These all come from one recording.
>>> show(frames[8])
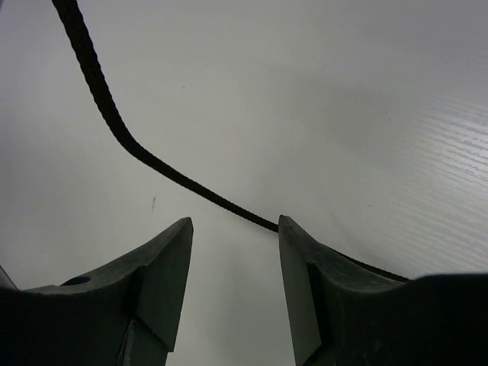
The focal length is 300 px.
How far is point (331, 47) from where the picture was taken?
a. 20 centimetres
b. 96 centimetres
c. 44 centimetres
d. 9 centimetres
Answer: a.
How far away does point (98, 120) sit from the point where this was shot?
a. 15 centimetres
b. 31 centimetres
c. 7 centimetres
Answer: b.
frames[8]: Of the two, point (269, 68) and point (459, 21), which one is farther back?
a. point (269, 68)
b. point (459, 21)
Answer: a.
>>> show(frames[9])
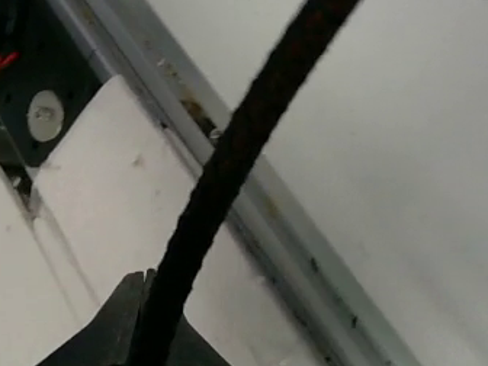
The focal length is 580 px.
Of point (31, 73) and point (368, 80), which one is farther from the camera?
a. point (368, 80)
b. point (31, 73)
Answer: b.
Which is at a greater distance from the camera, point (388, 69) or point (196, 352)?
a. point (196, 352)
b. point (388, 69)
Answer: b.
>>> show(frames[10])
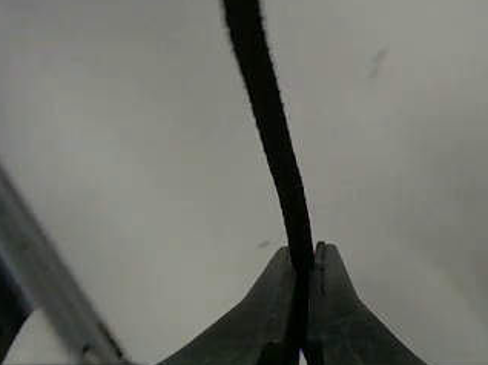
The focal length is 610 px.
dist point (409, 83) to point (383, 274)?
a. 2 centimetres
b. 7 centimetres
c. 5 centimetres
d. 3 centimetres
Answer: b.
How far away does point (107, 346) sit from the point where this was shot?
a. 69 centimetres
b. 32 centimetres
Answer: b.
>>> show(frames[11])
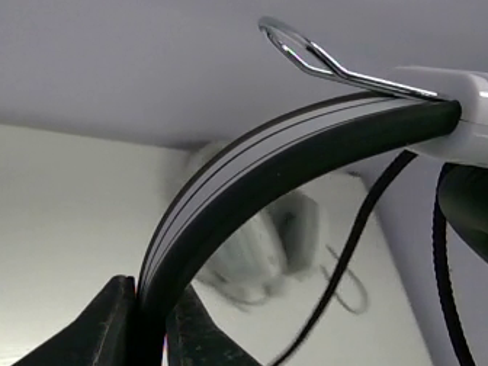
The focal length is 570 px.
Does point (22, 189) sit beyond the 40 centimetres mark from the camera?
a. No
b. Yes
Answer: b.
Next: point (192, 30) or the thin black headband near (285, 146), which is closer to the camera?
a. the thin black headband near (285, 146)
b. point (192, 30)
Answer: a.
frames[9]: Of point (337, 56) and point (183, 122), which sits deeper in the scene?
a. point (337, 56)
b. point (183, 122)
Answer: b.
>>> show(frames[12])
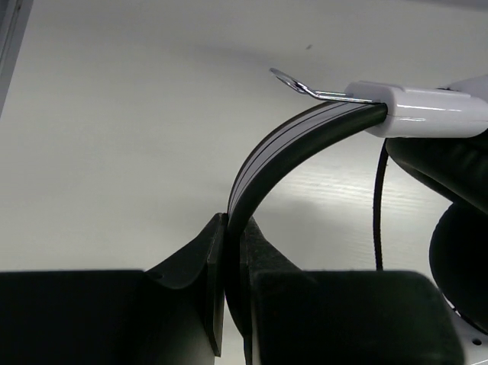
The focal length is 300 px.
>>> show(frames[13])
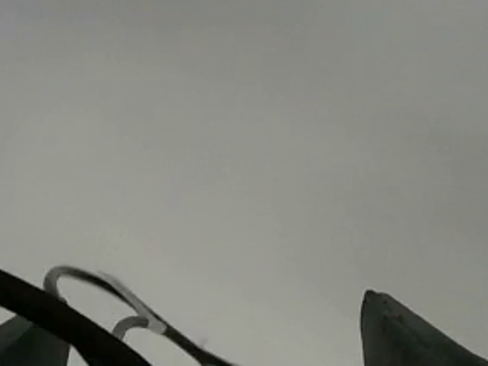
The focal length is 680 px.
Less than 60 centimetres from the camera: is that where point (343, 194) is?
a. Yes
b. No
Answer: a.
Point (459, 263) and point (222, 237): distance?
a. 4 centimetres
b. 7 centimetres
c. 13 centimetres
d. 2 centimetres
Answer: c.
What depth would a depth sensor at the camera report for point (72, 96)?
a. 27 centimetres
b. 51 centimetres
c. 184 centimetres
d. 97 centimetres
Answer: b.
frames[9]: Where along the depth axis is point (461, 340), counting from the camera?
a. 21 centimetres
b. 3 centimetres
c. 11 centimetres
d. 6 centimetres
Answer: a.
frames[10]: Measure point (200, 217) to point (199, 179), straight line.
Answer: 2 centimetres.
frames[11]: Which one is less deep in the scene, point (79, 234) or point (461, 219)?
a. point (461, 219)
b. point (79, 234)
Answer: a.
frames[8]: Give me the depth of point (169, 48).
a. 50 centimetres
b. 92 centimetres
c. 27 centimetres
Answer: c.
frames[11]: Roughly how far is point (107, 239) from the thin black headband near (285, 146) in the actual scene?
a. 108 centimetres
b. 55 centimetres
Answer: b.
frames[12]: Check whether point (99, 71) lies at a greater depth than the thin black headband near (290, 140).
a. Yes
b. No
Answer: a.
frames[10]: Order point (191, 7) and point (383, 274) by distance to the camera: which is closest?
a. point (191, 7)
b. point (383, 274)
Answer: b.
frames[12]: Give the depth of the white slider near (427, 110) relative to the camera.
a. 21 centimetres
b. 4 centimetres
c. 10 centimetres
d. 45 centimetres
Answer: c.
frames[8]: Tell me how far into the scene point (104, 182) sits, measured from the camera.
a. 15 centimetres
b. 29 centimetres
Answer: b.
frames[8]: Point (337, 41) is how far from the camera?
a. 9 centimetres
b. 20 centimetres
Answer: b.
